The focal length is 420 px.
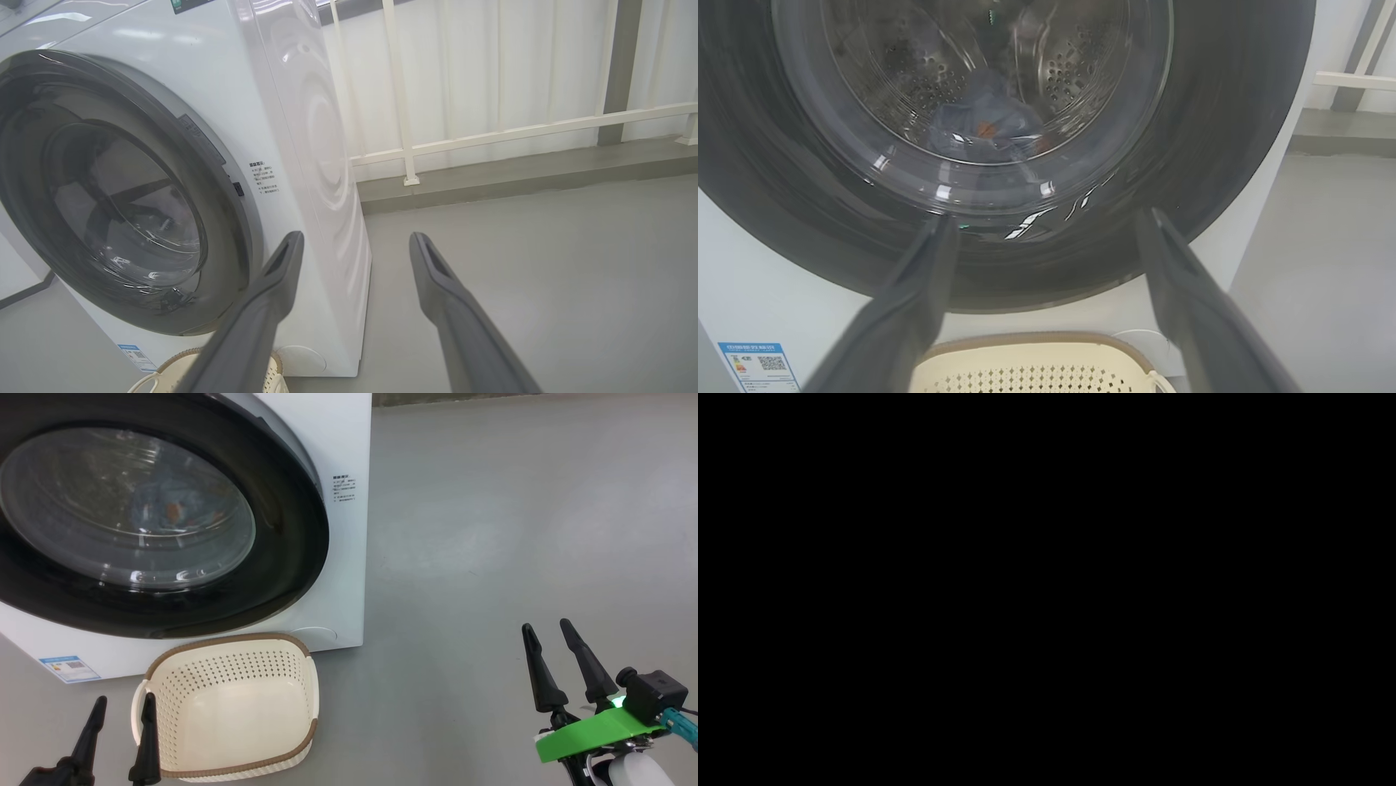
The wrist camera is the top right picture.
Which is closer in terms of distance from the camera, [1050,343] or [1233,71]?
[1233,71]

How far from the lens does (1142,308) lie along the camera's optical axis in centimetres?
52.6

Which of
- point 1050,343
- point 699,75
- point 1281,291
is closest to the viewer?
point 699,75

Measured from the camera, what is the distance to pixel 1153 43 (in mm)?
338

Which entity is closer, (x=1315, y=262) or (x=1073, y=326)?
(x=1073, y=326)

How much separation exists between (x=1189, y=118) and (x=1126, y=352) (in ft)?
0.950

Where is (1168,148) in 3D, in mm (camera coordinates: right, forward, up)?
(109, 366, 43)

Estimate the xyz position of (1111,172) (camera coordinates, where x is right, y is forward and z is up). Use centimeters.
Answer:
(6.2, 39.9, 2.3)

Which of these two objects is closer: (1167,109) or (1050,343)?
(1167,109)

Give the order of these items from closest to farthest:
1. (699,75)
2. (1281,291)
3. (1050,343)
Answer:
1. (699,75)
2. (1050,343)
3. (1281,291)

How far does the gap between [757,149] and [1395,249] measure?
4.203 ft

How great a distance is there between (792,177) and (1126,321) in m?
0.414

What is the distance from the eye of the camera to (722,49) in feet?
1.006

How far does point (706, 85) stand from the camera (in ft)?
0.995

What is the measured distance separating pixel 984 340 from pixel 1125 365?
175mm

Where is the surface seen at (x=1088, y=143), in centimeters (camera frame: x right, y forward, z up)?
(4.1, 40.1, 5.1)

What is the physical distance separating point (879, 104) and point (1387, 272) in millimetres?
1095

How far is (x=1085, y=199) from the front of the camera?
0.410 metres

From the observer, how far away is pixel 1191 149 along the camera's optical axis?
1.165ft

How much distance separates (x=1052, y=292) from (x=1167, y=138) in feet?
0.632

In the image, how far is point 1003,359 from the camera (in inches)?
21.05

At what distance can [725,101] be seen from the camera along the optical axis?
12.59 inches

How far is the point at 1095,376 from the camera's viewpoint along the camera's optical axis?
0.530m
